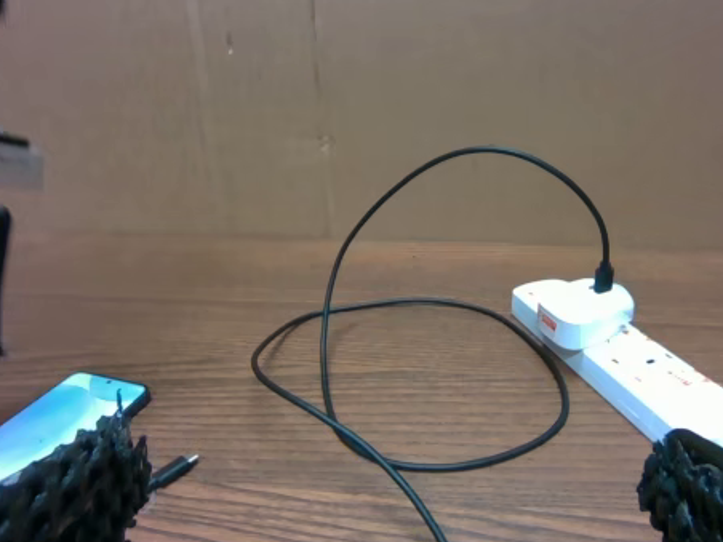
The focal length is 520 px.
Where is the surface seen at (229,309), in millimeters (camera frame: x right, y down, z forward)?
(-126, 37, 516)

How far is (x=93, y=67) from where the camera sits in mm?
629

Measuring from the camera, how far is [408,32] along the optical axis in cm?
54.1

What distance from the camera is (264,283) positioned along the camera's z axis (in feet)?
1.84

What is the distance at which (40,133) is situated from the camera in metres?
0.68

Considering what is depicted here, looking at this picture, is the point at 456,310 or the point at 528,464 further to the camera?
the point at 456,310

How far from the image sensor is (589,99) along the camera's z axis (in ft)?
1.74

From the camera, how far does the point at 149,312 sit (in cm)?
52.0

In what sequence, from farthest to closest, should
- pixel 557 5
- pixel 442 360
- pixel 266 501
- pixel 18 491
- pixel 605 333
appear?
pixel 557 5 > pixel 442 360 > pixel 605 333 > pixel 266 501 > pixel 18 491

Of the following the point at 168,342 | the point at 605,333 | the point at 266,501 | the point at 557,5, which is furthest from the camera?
the point at 557,5

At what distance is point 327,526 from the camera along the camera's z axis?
291 mm

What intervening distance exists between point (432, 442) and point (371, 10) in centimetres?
43.7

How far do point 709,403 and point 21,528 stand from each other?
36.3 centimetres

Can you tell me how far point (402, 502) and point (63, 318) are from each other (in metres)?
0.39

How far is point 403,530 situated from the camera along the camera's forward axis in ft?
0.93

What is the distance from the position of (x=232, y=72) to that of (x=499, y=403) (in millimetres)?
464

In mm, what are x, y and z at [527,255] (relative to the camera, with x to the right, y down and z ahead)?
(191, -18, 582)

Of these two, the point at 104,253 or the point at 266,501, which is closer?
the point at 266,501

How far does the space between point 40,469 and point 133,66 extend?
641 millimetres

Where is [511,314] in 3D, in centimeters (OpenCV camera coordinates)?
(13.9, 4.0, 47.1)

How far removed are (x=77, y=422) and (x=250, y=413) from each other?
115mm

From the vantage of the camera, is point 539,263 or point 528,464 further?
point 539,263

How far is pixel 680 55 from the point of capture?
0.49 m
